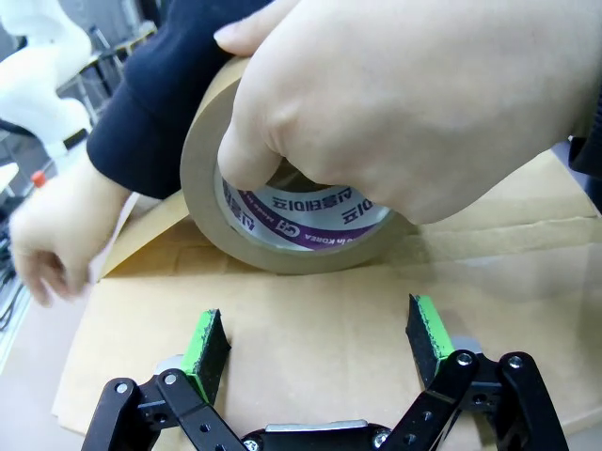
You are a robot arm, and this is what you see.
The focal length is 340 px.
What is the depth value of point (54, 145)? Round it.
20 inches
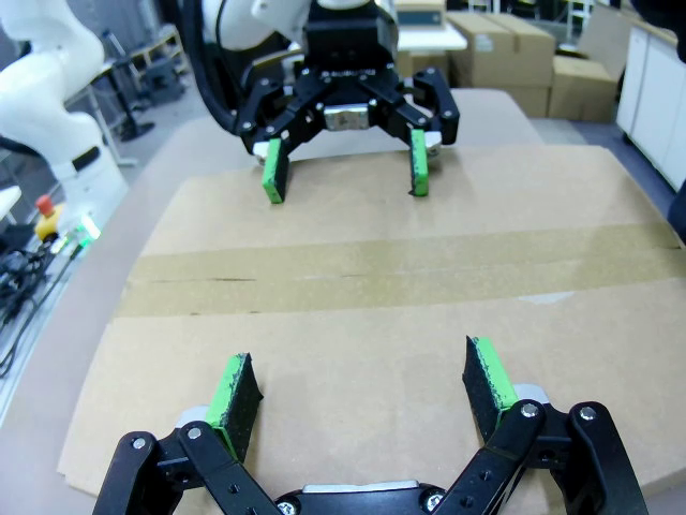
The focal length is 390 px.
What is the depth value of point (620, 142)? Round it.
83 inches
